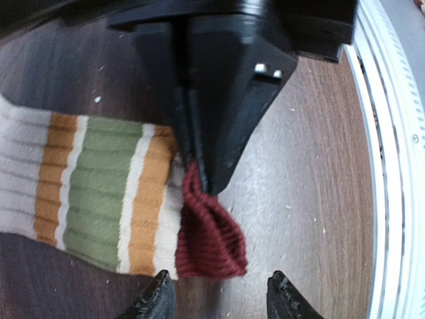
depth at the surface at (362, 84) (cm): 16.7
straight-line distance the maroon cuff seen at (212, 240) to the surface at (310, 120) (cm): 10.7
farthest of the maroon cuff seen at (212, 240) and the metal rail seen at (392, 166): metal rail
measured distance the metal rail seen at (392, 166) to the surface at (384, 297) (cm): 12.2
Euclidean the surface at (351, 253)–the surface at (168, 179) (cm): 14.1
farther from lens, the surface at (170, 175) or the surface at (310, 120): surface at (310, 120)
